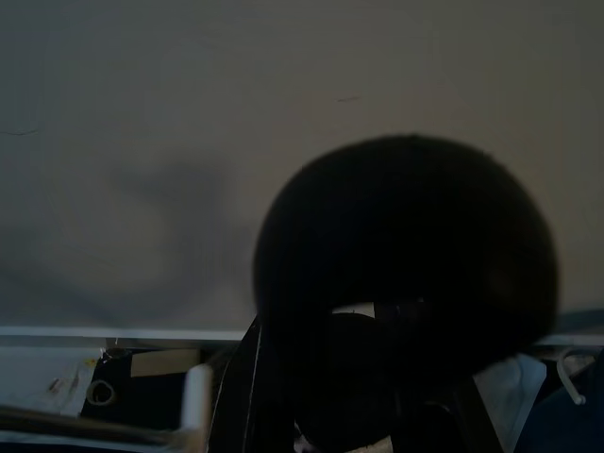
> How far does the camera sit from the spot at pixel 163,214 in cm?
34.3cm.
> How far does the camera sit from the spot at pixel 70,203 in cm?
33.3cm.
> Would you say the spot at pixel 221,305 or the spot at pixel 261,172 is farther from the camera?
The spot at pixel 221,305.
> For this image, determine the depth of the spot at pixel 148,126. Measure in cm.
26.0cm.
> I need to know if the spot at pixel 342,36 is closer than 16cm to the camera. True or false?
False.
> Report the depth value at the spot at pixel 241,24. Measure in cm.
20.0cm.
